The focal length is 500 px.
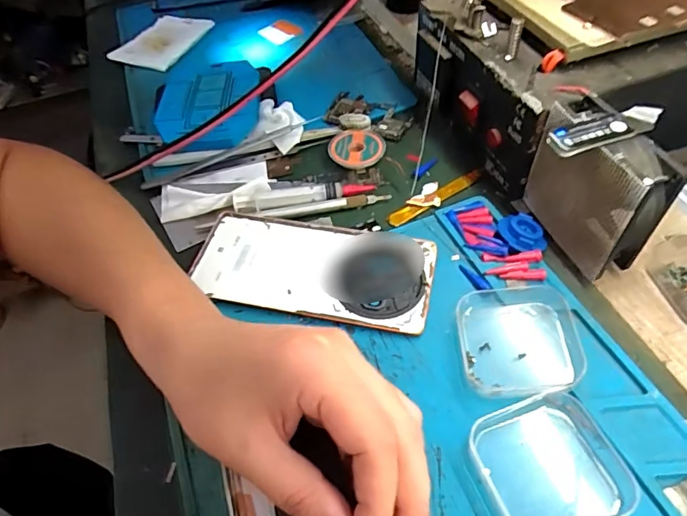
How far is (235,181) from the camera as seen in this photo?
399 millimetres

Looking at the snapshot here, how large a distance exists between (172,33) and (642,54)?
48.2 cm

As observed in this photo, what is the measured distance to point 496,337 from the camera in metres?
0.292

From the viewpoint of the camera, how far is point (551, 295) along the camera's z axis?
304mm

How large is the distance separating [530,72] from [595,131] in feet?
0.232

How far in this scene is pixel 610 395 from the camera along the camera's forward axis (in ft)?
0.868

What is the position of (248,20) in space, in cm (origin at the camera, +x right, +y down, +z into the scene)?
(-11.1, -27.6, 57.9)

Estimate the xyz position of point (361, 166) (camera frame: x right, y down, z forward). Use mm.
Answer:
(14, -73, 398)

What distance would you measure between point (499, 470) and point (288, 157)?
0.927ft

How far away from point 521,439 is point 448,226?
0.490ft

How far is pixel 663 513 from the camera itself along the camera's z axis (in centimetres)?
23.0

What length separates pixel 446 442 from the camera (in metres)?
0.259

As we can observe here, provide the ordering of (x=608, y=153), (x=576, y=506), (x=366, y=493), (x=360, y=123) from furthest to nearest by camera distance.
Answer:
(x=360, y=123), (x=608, y=153), (x=576, y=506), (x=366, y=493)

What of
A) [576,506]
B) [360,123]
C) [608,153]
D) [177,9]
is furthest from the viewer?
[177,9]

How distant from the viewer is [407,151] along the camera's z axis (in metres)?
0.416

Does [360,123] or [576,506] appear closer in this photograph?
[576,506]

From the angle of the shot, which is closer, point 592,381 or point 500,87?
point 592,381

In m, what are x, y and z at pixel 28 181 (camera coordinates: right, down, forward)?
(-0.200, -0.048, 0.317)

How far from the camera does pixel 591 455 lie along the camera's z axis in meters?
0.249

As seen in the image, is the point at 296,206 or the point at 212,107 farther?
the point at 212,107

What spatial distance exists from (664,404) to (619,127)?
0.489 ft

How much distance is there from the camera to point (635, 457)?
24.5cm

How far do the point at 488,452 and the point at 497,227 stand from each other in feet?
0.501
